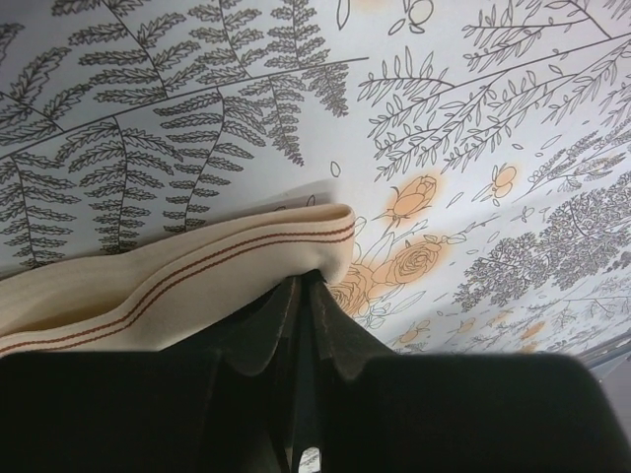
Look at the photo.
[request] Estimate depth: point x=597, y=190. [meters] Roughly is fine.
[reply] 0.19
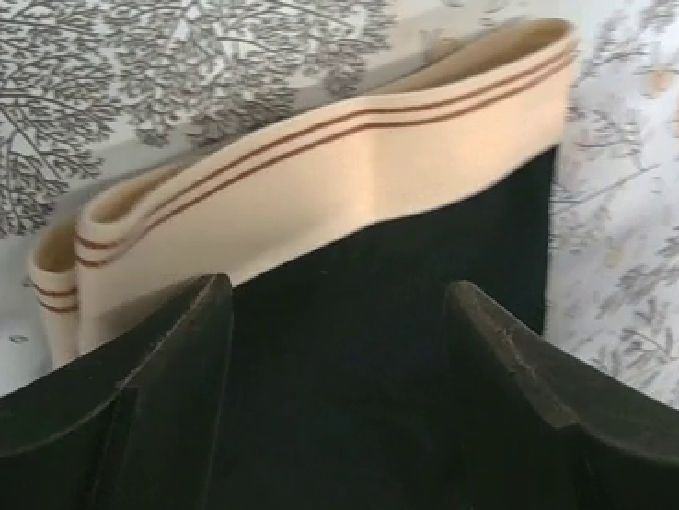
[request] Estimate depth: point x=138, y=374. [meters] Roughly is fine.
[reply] 0.09
